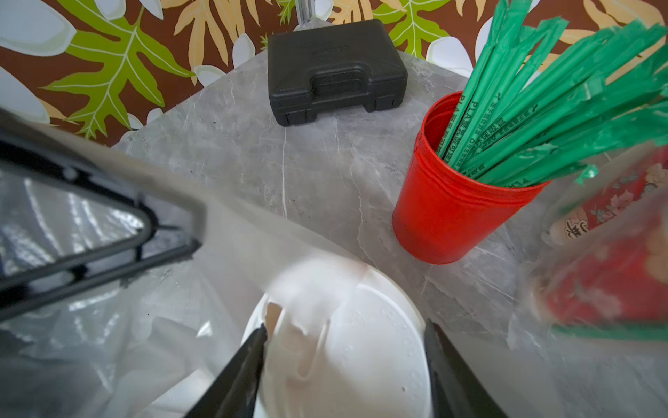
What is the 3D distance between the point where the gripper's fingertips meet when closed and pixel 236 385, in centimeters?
3.8

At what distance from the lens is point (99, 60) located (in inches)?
15.92

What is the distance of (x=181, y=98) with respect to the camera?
0.537 m

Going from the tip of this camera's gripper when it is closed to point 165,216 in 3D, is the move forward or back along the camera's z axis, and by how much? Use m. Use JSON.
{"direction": "back", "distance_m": 0.026}

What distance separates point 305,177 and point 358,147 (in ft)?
0.333

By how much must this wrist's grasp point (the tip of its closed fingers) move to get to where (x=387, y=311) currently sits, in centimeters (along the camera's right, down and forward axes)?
(2.3, -0.9, 0.6)

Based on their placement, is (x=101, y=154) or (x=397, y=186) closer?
(x=101, y=154)

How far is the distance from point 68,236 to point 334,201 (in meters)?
0.293

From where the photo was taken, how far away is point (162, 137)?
43.3 cm

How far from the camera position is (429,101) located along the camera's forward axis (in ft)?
1.437

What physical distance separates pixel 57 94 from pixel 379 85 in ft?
1.754

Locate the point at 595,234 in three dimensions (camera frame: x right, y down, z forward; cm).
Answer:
(22.4, 2.1, 19.9)

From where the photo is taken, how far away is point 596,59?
154 mm

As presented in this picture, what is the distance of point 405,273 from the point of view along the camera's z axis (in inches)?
11.48

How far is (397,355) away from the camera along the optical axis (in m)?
0.092

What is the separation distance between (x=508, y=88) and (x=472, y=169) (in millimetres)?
66

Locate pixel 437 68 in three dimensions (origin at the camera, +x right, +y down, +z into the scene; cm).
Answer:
(21.6, -26.9, 48.2)

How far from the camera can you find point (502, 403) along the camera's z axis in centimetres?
22.8

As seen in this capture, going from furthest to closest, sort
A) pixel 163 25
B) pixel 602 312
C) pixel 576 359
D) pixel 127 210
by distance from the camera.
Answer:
pixel 163 25, pixel 576 359, pixel 602 312, pixel 127 210

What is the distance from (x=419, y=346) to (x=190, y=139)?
47.7 centimetres

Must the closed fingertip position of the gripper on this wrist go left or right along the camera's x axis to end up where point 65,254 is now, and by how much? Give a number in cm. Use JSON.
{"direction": "left", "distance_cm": 7.4}

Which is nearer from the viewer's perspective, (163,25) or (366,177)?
(366,177)

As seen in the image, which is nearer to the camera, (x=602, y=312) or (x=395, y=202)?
(x=602, y=312)

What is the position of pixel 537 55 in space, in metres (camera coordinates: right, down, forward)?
(0.154, -0.107, 0.175)

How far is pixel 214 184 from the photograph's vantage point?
37.5 centimetres

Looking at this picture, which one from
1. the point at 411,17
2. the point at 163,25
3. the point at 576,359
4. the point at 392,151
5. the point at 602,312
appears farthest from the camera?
the point at 411,17
